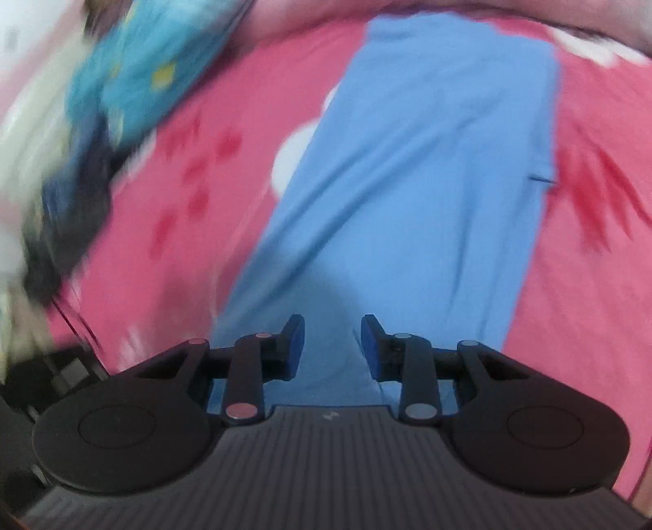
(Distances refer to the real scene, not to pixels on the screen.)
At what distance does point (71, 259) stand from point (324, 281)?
1.761ft

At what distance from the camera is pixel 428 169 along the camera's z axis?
238 mm

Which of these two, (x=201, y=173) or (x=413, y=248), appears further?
(x=201, y=173)

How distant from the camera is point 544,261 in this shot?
0.178 metres

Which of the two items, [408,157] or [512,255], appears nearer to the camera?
[512,255]

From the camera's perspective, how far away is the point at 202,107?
447 millimetres

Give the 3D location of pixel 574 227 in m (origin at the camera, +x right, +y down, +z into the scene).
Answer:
(0.180, -0.018, 0.175)

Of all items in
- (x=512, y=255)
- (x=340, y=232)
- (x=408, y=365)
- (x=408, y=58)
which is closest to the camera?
(x=408, y=365)

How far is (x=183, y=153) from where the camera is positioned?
0.409 m

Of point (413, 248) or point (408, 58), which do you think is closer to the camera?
point (413, 248)

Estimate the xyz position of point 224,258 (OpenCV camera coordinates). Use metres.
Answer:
(-0.103, 0.007, 0.285)

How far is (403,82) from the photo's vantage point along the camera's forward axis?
0.286 metres

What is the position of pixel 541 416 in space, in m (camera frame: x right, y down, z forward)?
(0.045, 0.036, 0.048)

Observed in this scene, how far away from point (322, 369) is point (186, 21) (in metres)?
0.543

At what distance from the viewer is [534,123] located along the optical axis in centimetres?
21.3

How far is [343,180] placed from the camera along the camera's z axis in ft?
0.872

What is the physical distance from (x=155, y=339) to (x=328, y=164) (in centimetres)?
25.2

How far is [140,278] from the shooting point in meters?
0.333

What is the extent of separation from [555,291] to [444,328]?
0.085 m

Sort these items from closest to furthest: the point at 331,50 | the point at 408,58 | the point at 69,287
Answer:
the point at 408,58 < the point at 331,50 < the point at 69,287

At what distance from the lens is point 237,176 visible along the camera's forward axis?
32.9 cm

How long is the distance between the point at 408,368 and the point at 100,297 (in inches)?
18.38

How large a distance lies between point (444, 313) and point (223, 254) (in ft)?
0.682
